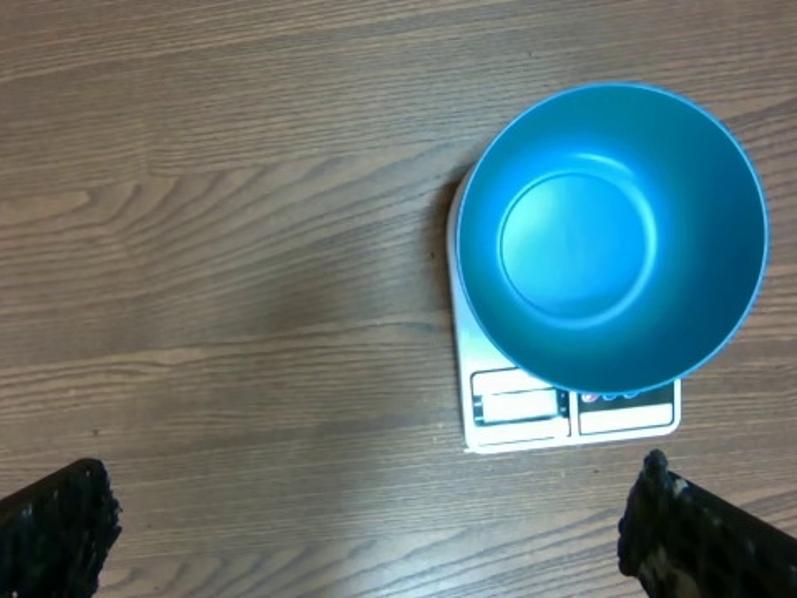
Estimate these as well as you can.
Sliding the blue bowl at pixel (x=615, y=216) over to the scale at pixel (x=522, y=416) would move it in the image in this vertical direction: down.
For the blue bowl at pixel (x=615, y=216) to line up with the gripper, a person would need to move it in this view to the left.
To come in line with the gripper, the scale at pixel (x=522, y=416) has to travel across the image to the left.
